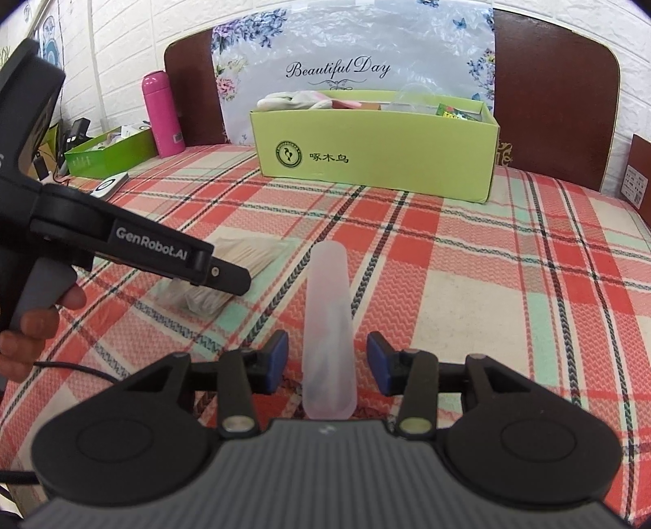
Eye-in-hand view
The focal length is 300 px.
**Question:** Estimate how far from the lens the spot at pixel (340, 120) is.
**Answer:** 11.4 in

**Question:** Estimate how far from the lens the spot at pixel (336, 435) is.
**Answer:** 2.1 in

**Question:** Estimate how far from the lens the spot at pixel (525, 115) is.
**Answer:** 12.9 in

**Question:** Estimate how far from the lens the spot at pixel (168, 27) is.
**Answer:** 17.8 in

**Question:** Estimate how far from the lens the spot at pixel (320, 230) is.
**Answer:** 10.5 in

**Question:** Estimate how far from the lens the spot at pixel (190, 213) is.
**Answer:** 12.7 in

